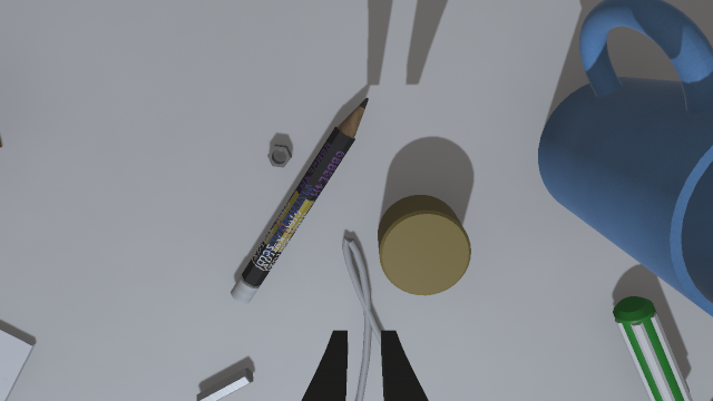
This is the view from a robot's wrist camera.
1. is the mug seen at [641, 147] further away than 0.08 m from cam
Yes.
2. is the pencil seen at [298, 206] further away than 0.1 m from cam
Yes.
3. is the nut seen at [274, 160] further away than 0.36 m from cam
No.
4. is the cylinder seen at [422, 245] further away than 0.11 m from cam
Yes.
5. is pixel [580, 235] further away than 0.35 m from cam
No.
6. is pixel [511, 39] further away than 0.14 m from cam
Yes.
